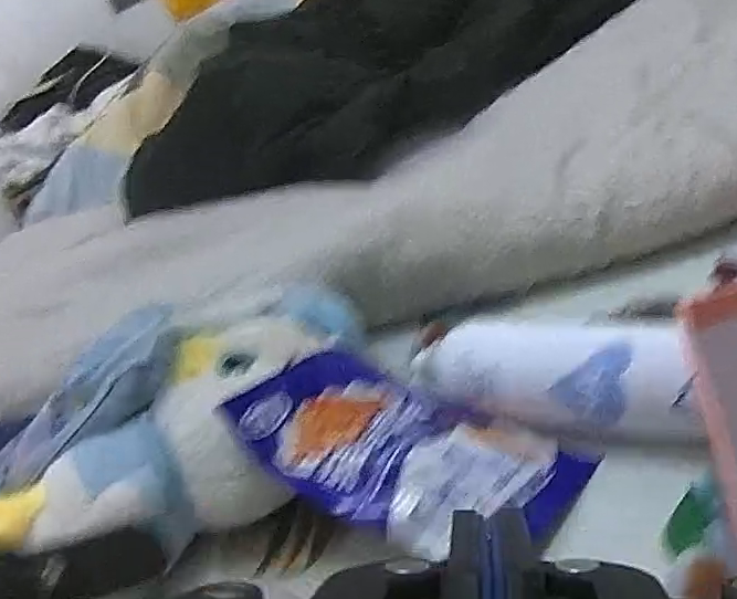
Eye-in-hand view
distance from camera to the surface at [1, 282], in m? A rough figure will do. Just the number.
0.90

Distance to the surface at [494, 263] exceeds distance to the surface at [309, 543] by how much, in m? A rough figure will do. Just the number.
0.09

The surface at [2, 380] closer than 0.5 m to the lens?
nope

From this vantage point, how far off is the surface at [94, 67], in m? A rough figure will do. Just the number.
1.92

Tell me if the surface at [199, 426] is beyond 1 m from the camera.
nope

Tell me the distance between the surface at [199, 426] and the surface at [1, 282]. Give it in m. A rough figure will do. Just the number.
0.57

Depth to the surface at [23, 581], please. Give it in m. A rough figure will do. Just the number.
0.17

